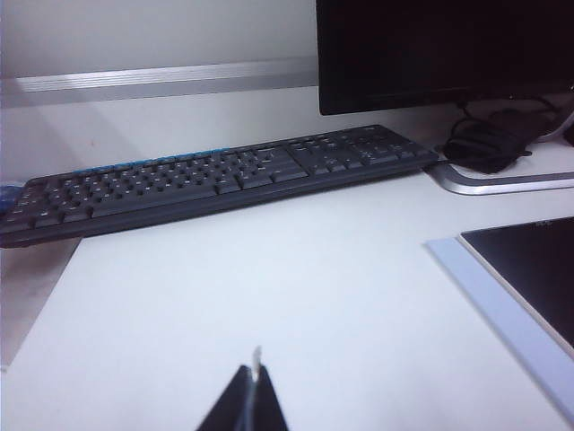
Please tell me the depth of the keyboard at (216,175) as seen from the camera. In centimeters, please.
42.0
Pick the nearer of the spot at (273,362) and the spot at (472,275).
spot at (273,362)
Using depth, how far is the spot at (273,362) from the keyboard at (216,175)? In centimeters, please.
23.4
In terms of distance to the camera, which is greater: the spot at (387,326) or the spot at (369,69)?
spot at (369,69)
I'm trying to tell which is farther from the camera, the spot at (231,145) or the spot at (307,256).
spot at (231,145)
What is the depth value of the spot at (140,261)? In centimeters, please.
33.4
